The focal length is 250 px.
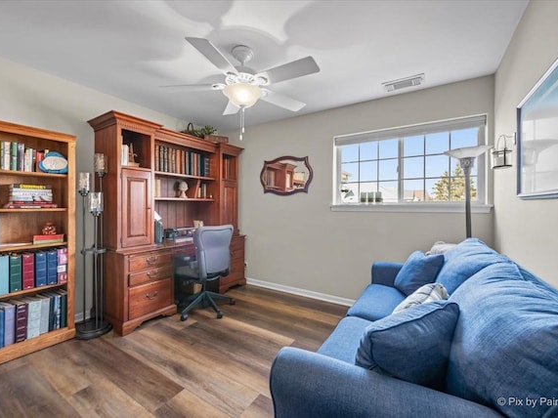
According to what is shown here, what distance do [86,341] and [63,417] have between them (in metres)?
0.91

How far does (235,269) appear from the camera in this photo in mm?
3689

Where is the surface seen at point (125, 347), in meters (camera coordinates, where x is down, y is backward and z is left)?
(1.17, -2.14, 1.30)

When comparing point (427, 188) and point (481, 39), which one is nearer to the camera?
point (481, 39)

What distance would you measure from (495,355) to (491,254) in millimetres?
1010

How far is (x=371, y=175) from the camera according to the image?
310 centimetres

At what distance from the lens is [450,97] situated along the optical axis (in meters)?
2.58

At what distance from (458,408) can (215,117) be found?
3.66 m

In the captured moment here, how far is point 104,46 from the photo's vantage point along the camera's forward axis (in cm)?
197

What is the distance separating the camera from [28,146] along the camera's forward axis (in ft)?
7.43

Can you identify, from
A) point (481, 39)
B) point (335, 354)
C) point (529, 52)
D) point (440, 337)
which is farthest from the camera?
point (481, 39)

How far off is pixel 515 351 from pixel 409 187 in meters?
2.45

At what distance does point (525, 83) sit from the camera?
5.18 feet

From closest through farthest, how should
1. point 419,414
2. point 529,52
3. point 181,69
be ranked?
point 419,414 < point 529,52 < point 181,69

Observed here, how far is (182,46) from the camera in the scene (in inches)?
77.0

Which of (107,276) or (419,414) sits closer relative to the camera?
(419,414)

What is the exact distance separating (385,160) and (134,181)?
2.77 metres

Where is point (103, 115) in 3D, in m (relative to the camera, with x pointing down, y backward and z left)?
(-0.89, -2.41, 1.68)

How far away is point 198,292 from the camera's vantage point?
10.8ft

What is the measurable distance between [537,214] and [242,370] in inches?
82.0

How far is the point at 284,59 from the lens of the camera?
2.14 meters

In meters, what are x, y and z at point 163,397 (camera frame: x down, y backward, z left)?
(1.19, -1.60, 0.73)

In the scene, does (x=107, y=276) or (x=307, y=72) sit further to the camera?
(x=107, y=276)
